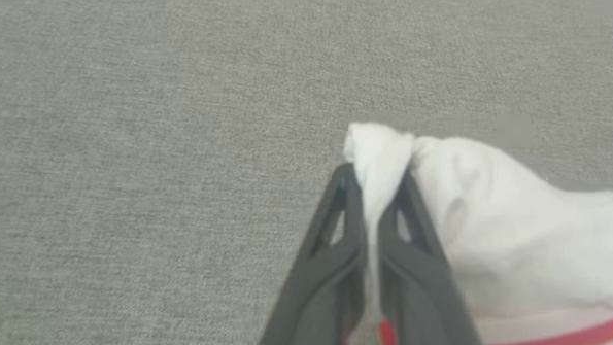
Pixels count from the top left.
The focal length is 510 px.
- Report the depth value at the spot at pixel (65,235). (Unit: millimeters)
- 204 millimeters
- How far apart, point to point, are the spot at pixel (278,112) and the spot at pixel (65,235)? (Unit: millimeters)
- 102 millimeters
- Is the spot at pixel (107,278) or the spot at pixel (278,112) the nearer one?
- The spot at pixel (107,278)
